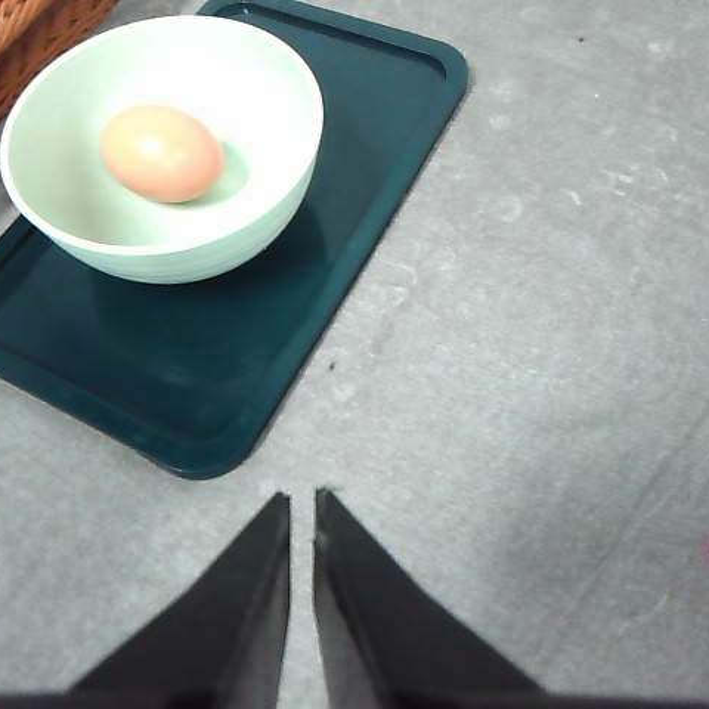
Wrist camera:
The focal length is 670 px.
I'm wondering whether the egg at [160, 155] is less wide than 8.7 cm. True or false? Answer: true
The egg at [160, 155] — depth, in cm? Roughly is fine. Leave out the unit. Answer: 29
